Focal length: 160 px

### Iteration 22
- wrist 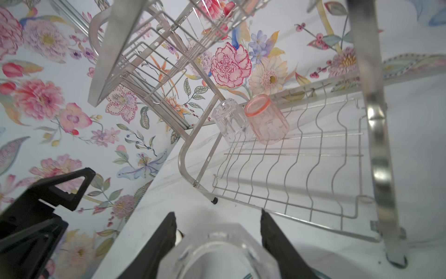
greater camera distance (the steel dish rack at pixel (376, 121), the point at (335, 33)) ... the point at (335, 33)

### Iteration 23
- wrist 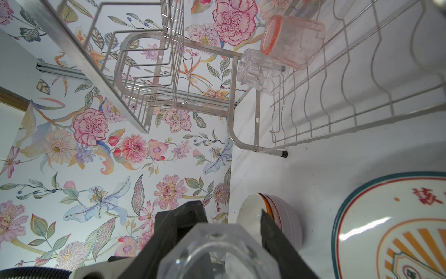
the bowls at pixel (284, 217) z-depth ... 271 mm
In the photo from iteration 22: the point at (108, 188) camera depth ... 645 mm
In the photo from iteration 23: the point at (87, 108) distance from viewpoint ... 742 mm
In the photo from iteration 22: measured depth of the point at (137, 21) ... 86 mm
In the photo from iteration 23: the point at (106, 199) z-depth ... 682 mm
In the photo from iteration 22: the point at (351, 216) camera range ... 222 mm
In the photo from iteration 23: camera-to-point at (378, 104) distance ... 208 mm
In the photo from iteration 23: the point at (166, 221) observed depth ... 83 mm
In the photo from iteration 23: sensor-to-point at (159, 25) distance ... 495 mm
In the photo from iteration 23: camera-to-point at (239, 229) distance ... 67 mm
